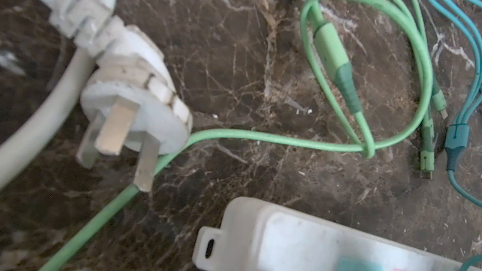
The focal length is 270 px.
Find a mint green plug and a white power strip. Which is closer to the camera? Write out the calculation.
Mint green plug: pixel (332, 52), depth ≈ 12.1 cm
White power strip: pixel (275, 249), depth ≈ 9.7 cm
Depths: 9.7 < 12.1
Closer: white power strip
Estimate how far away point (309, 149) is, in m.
0.150
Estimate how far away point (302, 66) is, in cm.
14.8
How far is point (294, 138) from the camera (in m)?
0.144
